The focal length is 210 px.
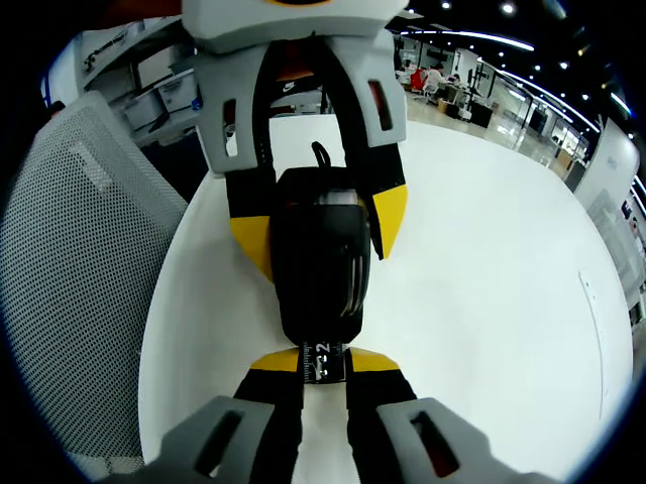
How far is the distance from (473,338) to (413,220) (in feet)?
0.41

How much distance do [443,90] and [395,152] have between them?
4.88 metres

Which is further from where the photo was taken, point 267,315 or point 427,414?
point 267,315

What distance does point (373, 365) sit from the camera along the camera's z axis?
85mm

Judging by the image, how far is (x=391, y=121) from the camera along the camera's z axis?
0.09m

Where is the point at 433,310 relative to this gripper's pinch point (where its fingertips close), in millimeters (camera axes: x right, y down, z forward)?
(77, -15, 18)

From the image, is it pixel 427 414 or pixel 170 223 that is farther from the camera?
pixel 170 223

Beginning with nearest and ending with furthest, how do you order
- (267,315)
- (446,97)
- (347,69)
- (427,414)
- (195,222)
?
(427,414) < (347,69) < (267,315) < (195,222) < (446,97)

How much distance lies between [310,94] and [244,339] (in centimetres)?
90.8

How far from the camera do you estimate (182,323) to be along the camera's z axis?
5.11 inches

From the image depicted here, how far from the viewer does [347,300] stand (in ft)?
0.30

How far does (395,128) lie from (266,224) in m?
0.08

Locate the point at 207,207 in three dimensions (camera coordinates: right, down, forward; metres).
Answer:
(-0.132, -0.047, 0.208)

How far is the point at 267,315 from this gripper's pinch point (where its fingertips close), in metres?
0.05

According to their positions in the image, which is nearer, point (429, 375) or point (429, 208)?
point (429, 375)

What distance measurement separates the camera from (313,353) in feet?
0.35

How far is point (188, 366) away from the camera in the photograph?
0.363ft

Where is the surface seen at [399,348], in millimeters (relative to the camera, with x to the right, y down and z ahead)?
(49, 67, 127)

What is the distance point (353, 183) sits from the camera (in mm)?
97

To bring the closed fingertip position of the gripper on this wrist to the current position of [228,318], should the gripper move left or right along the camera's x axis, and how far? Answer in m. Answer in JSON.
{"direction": "left", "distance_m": 0.074}

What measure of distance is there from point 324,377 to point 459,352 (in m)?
0.10

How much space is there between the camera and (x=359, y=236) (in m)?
0.09

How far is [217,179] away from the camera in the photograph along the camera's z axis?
241 mm

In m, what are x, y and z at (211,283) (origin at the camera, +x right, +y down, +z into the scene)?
(-0.092, 0.028, 0.153)

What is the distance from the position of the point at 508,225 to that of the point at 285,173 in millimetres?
285

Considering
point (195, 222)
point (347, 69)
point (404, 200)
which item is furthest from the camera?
point (195, 222)

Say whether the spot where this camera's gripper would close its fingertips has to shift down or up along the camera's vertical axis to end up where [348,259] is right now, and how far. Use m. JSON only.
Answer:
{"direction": "up", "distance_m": 0.058}
